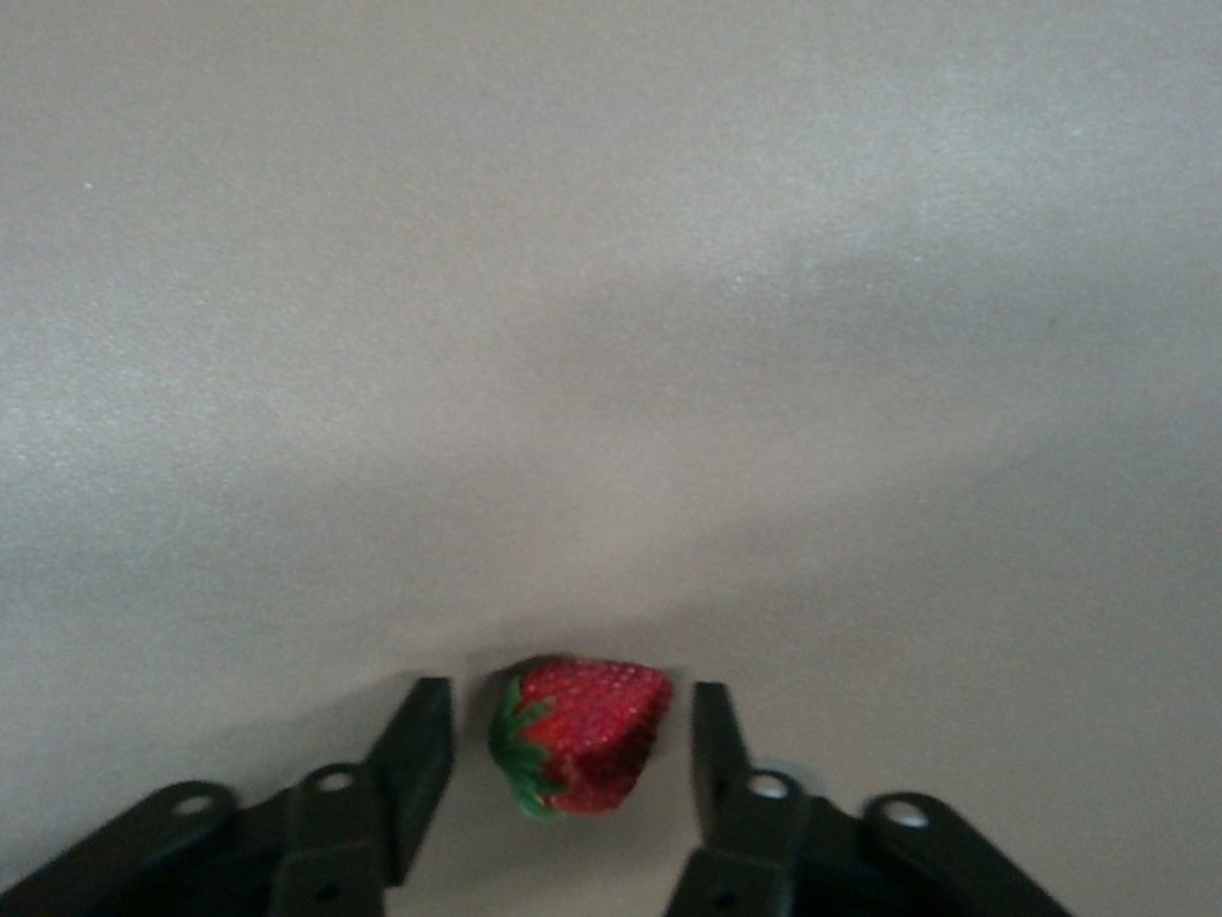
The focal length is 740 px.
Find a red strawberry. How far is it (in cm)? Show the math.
Position in the image: (575, 730)
Edges: (539, 817), (603, 661)
Size in the image = √((603 − 539)² + (817 − 661)²) = 169 px
Physical size ≈ 3.3 cm
Depth = focal length × physical size / size in the image = 740 × 3.3 / 169 = 14.4 cm
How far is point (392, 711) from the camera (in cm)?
16.1
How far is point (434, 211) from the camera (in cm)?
14.9
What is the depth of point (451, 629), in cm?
16.0
